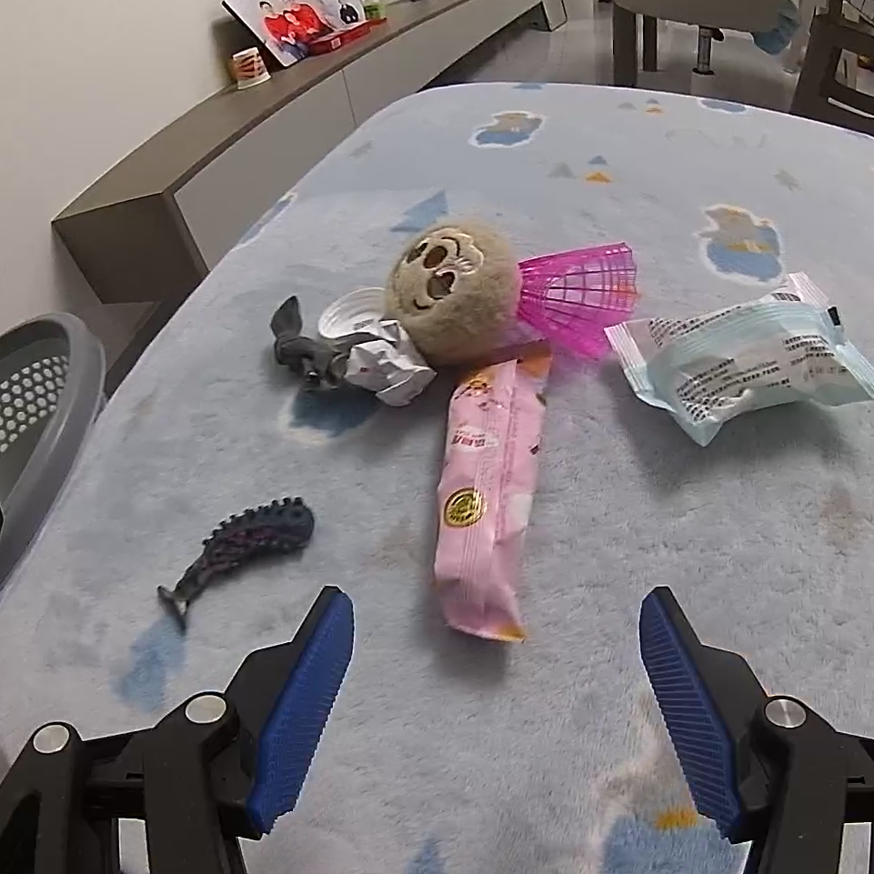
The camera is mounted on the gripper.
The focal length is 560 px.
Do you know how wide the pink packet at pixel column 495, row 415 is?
33 mm
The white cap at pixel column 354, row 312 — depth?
282 mm
